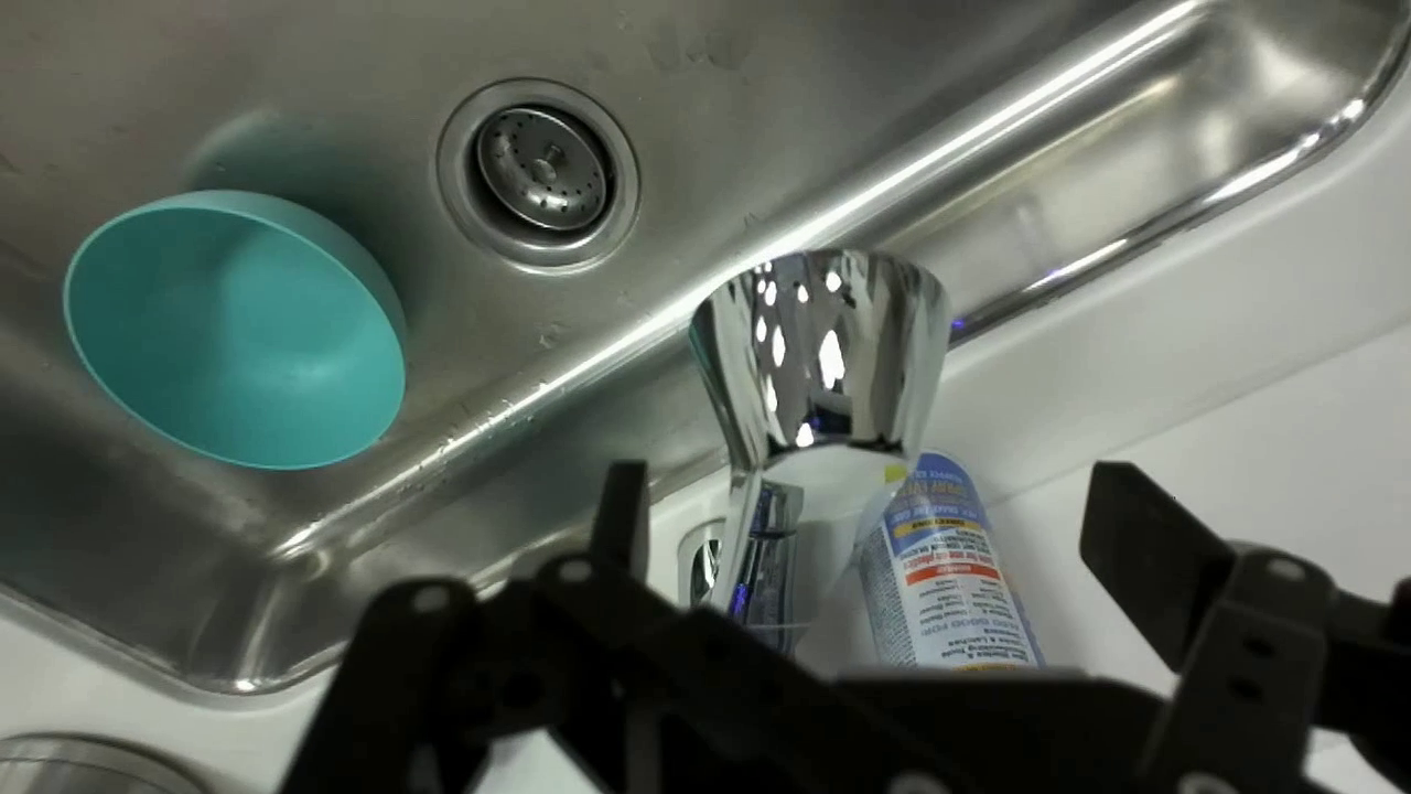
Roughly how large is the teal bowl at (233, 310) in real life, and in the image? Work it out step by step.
True size ≈ 17.4 cm
Edges: (68, 330), (404, 330)
Size in the image = 404 - 68 = 336 px
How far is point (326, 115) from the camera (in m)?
0.433
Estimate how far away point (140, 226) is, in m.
0.409
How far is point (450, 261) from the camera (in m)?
0.490
